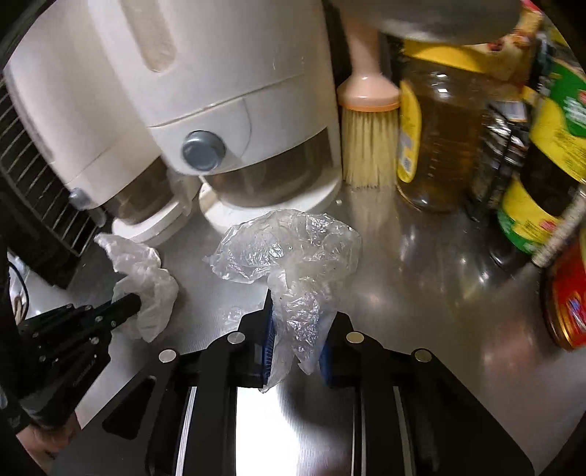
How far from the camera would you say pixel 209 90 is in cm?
8.8

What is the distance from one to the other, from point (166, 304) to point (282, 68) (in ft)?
0.60

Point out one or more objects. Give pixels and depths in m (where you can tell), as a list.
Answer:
- brush [370,146]: 0.164 m
- clear plastic bag [289,252]
- oil bottle [435,146]: 0.122 m

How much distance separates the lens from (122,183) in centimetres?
17.0

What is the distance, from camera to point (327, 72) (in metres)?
0.12

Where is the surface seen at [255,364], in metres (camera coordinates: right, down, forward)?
(-0.012, 0.040, 0.064)

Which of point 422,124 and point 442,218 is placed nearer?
point 422,124

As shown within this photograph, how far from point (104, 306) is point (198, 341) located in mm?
77

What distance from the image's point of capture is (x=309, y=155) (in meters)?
0.16

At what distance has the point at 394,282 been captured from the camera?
0.474 feet

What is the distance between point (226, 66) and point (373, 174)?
15.1 cm

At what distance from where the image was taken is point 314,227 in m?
0.11

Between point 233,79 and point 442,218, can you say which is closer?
point 233,79

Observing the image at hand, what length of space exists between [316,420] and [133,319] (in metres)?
0.15

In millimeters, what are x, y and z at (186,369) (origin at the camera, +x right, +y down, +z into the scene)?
(-36, 43, 61)

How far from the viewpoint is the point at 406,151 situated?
0.14 metres

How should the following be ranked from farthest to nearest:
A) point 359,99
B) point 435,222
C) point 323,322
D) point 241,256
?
point 435,222, point 359,99, point 241,256, point 323,322

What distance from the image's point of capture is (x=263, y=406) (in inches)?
4.41
